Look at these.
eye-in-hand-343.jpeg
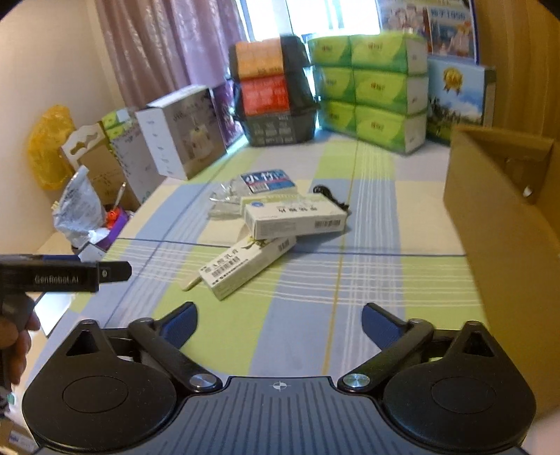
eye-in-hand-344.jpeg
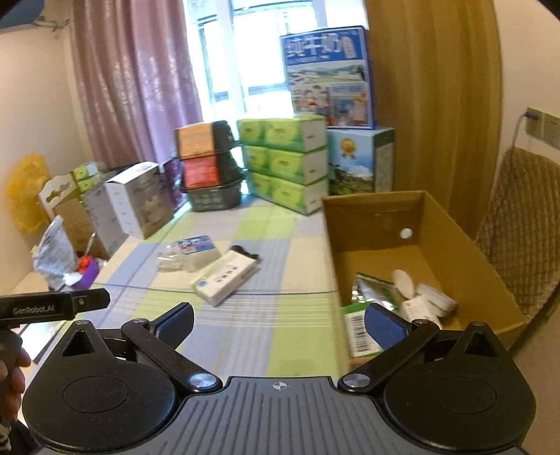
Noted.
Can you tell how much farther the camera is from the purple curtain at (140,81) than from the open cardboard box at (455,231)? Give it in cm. 94.9
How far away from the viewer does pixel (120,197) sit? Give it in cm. 62.9
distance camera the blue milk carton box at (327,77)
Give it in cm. 56.2
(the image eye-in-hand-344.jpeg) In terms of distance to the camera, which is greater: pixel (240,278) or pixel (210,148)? pixel (210,148)
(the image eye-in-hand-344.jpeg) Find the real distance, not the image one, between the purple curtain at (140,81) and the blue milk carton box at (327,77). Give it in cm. 141.5
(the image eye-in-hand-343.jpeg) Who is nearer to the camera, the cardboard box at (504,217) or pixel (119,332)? pixel (119,332)
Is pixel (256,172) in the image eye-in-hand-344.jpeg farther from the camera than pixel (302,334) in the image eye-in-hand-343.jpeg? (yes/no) Yes
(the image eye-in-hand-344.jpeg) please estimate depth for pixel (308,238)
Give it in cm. 59.7
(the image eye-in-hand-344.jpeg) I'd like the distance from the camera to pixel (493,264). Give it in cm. 66.8
